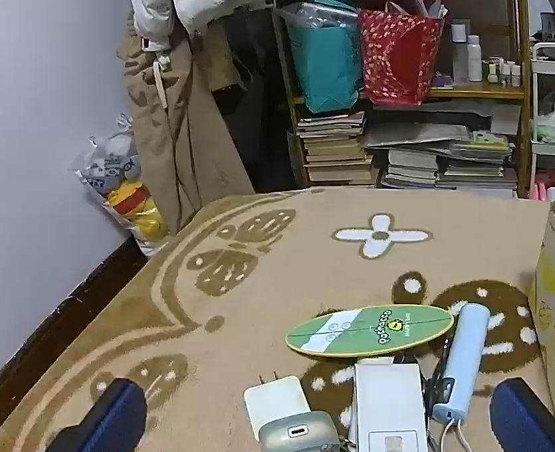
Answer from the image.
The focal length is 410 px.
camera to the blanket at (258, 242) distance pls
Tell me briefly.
21.8 inches from the camera.
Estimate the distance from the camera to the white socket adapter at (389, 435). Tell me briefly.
Around 9.6 inches.
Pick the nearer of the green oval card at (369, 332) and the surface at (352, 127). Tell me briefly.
Should be the green oval card at (369, 332).
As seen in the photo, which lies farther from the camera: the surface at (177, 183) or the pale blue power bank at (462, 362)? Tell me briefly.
Probably the surface at (177, 183).
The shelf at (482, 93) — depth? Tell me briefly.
Maybe 38.9 inches.
